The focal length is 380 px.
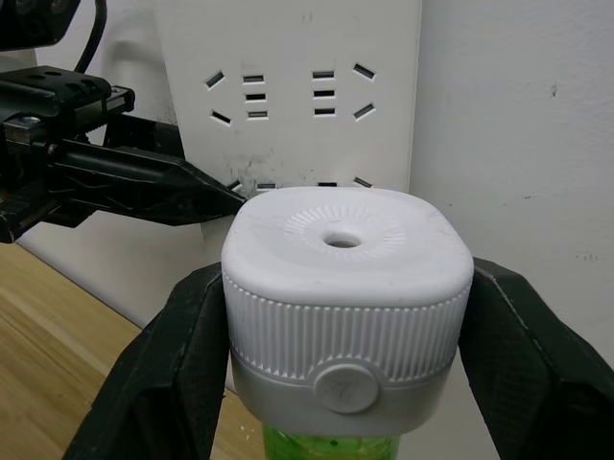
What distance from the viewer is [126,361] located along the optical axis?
0.062m

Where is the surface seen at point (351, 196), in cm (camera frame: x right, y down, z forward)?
(1.3, -0.9, 11.2)

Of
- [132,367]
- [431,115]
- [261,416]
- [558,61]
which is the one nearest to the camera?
[132,367]

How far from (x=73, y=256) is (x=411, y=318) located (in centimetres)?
42.6

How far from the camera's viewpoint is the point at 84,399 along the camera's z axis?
31.5 centimetres

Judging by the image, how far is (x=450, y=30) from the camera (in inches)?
5.36

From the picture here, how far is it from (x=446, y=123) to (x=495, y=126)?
0.018 metres

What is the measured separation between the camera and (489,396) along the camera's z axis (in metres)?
0.077

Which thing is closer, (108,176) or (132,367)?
(132,367)

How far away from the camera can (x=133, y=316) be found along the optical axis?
15.33 inches

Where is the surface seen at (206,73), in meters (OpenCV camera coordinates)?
(-0.034, -0.052, 0.126)

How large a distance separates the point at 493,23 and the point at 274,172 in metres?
0.093

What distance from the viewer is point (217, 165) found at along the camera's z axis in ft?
0.469

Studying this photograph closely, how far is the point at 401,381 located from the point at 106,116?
16.3 cm

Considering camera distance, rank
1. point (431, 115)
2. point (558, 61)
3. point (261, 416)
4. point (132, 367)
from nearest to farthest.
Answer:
point (132, 367) → point (261, 416) → point (558, 61) → point (431, 115)

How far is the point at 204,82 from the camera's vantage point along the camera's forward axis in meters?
0.128

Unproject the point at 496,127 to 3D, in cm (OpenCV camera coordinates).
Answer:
(7.3, -3.9, 14.4)

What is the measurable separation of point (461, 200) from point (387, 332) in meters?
0.111

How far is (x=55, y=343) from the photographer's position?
0.352 m

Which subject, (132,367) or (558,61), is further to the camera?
(558,61)

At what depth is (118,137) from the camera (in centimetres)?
17.6

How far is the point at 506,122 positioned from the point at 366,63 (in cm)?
6.2
